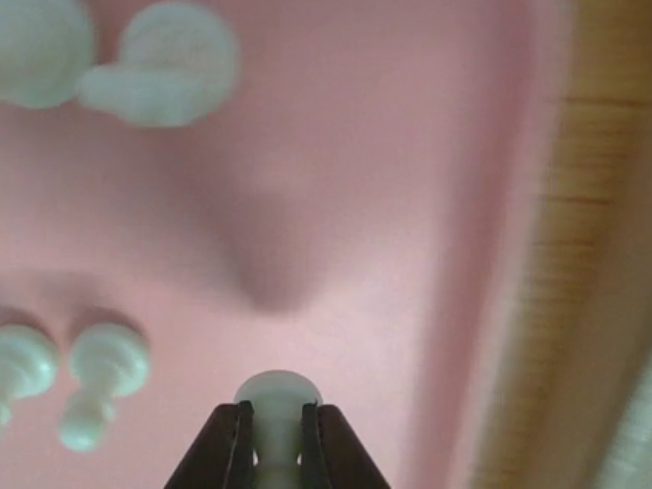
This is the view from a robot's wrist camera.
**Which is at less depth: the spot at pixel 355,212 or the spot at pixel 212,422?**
the spot at pixel 212,422

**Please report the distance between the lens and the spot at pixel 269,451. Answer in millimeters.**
90 millimetres

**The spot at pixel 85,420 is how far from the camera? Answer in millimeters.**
100 millimetres

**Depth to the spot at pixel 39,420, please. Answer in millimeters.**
126 millimetres

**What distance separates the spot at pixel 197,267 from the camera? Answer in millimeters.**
110 millimetres

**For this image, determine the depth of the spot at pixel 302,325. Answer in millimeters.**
117 millimetres

